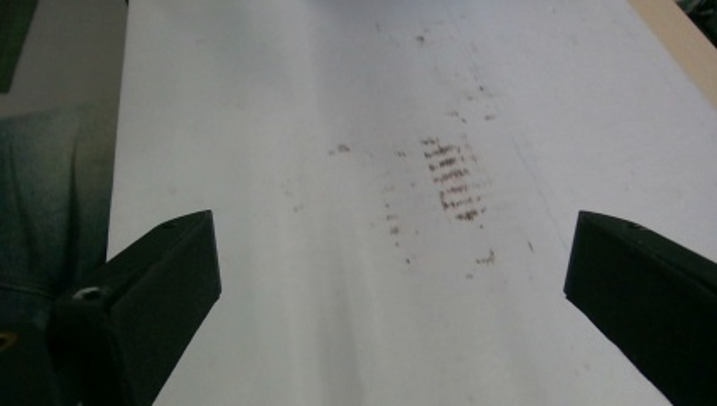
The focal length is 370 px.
Query: How far does the camera sit from point (528, 151)?
Result: About 29.1 centimeters
Query: How far back is point (694, 225) relative to point (482, 373), as seen by the camera?
Result: About 5.8 centimeters
Query: depth of point (498, 239)
Result: About 25.5 centimeters
Query: Does point (432, 124) or point (624, 279) sit farther from the camera?
Result: Point (432, 124)
Query: How far off is point (239, 38) from whoever took this picture?
Result: About 32.3 centimeters
Query: need distance point (498, 239) to point (239, 38)
Result: About 27.3 centimeters
Query: what's the real distance point (694, 225) to point (624, 279)
Result: About 27.7 centimeters
